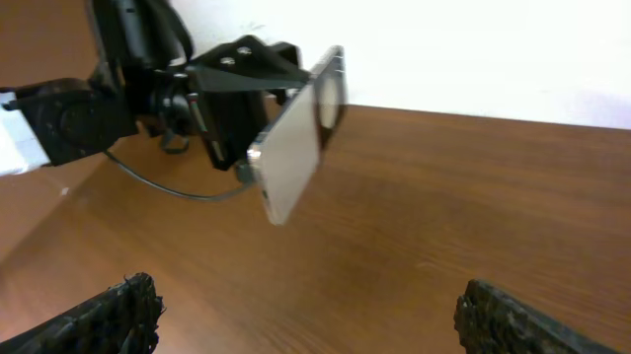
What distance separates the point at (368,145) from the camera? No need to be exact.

The point at (368,145) appears at a camera distance of 532mm.

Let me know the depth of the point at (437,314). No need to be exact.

Measured from the camera, the point at (437,314) is 339mm away.

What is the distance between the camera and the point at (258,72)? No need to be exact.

The camera sees the point at (258,72) at a depth of 234mm.

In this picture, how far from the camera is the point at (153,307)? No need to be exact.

The range from the camera to the point at (153,307) is 93mm.

